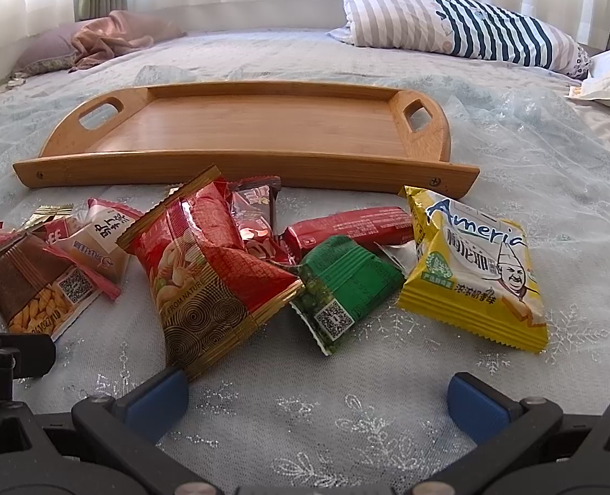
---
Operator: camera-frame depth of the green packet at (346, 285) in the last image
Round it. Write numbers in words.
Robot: seven inches
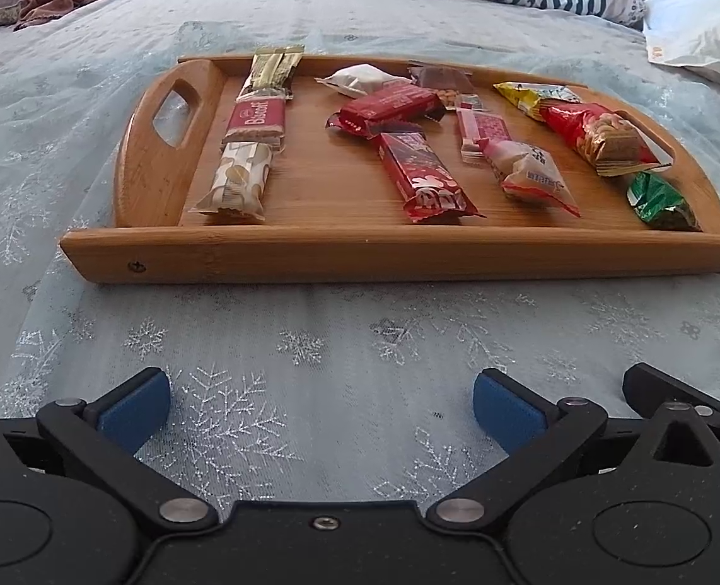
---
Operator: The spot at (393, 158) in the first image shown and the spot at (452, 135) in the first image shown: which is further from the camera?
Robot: the spot at (452, 135) in the first image shown
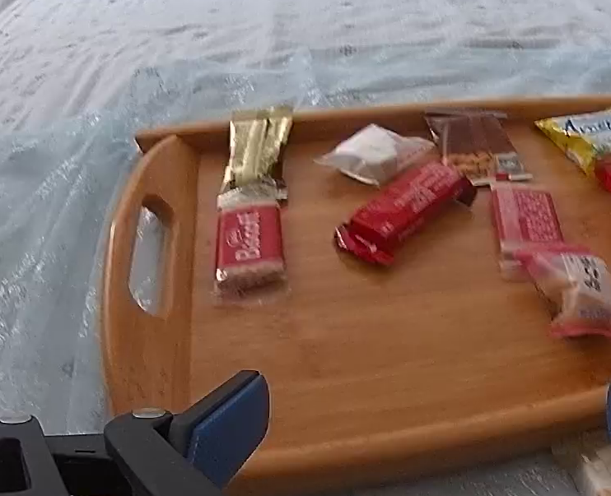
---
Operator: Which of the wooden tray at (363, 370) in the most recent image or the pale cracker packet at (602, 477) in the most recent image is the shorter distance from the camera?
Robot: the pale cracker packet
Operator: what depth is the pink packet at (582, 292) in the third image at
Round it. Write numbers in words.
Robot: ten inches
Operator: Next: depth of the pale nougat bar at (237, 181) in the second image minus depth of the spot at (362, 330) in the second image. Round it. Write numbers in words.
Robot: one inch
